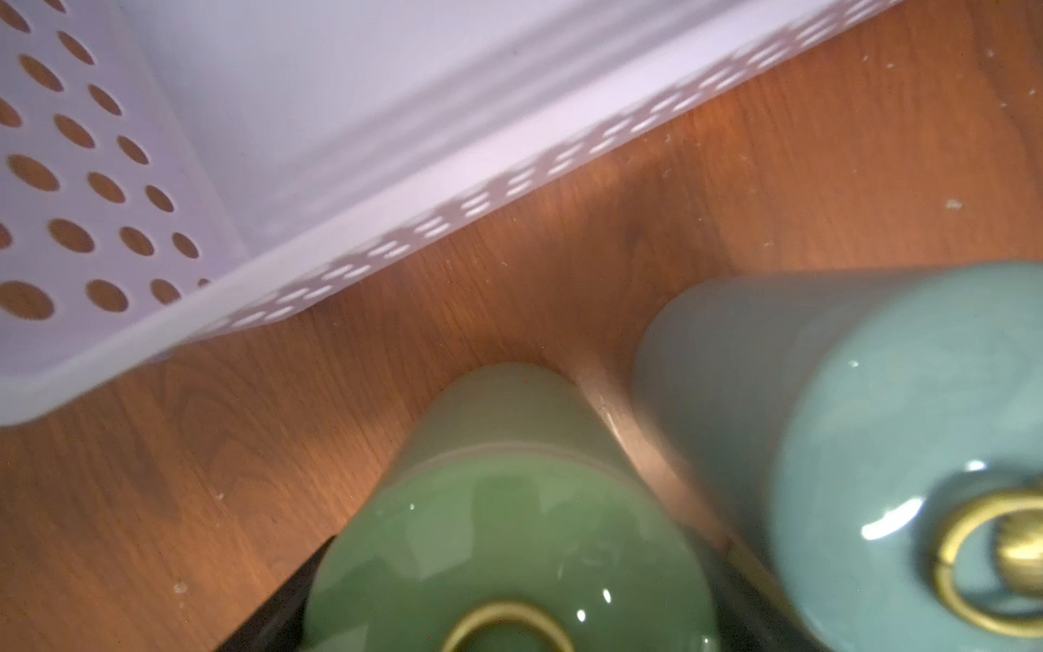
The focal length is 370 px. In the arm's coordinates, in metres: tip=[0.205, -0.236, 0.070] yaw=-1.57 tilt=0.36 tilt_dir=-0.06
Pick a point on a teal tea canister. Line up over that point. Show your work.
Teal tea canister: at (845, 397)
Going straight down, the gripper lands at: (511, 446)
Offset right in the picture: about 0.057 m
Offset up in the picture: about 0.043 m
Picture right, in the arm's axes = (cos(yaw), sin(yaw)) = (cos(-1.57), sin(-1.57)) = (0.001, -1.000)
Picture up, in the arm's axes = (-sin(yaw), cos(yaw)) = (1.000, 0.001)
Move = offset right * picture right + offset up * picture up = 0.057 * (0.001, -1.000) + 0.043 * (1.000, 0.001) = (0.043, -0.057) m
Target = tip + move = (0.205, -0.236) + (0.043, -0.057) = (0.248, -0.293) m
Length of the move = sqrt(0.043^2 + (-0.057)^2) = 0.071 m
Lined up before moving (within 0.02 m)? 0.071 >= 0.02, so no
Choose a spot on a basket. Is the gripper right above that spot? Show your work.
Basket: at (240, 150)
Going straight down, the gripper lands at: (511, 446)
Offset right in the picture: about -0.100 m
Offset up in the picture: about 0.111 m
Picture right, in the arm's axes = (cos(yaw), sin(yaw)) = (cos(-1.57), sin(-1.57)) = (0.001, -1.000)
Picture up, in the arm's axes = (-sin(yaw), cos(yaw)) = (1.000, 0.001)
Move = offset right * picture right + offset up * picture up = -0.100 * (0.001, -1.000) + 0.111 * (1.000, 0.001) = (0.111, 0.100) m
Target = tip + move = (0.205, -0.236) + (0.111, 0.100) = (0.316, -0.136) m
Length of the move = sqrt(0.111^2 + 0.100^2) = 0.149 m
Lined up (within 0.02 m)? 0.149 >= 0.02, so no
